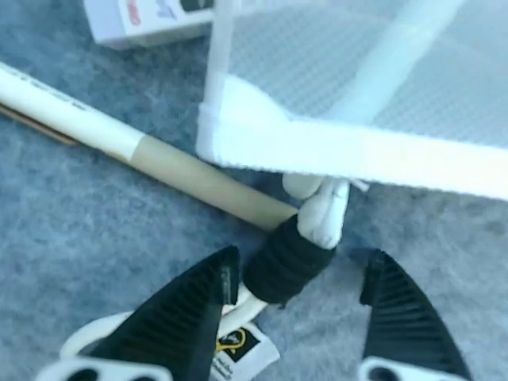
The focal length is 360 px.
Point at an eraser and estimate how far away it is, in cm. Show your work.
Location: (147, 20)
Opposite edges: (89, 24), (209, 24)
Span in pixels = 209 - 89 = 120 px
True span ≈ 3.0 cm
Distance from the camera = focal length * true span / span in pixels = 360 * 3.0 / 120 = 9.0 cm
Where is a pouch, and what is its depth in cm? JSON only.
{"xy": [357, 95], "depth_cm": 10.6}
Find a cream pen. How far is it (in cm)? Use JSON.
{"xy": [159, 155], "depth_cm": 10.8}
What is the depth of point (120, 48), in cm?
10.3
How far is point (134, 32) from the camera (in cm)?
9.0
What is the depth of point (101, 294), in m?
0.130
